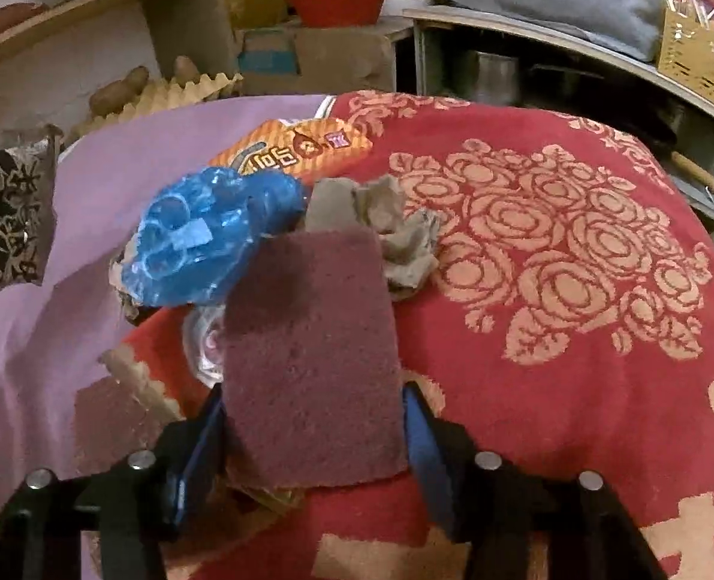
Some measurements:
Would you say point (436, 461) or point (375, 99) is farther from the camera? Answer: point (375, 99)
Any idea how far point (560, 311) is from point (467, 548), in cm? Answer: 11.3
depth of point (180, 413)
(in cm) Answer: 9.6
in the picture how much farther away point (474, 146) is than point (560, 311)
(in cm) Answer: 10.3
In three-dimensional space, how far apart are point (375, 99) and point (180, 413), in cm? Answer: 30.1
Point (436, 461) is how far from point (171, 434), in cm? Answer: 6.8
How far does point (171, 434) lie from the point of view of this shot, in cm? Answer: 8.2
